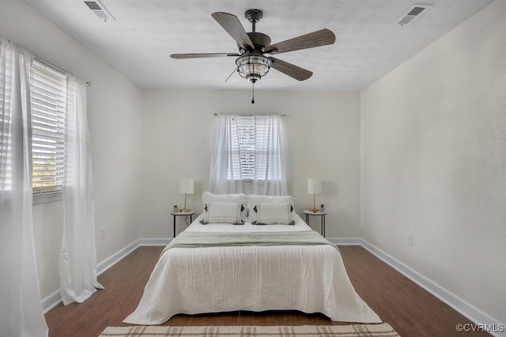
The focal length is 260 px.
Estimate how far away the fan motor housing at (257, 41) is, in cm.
203.3
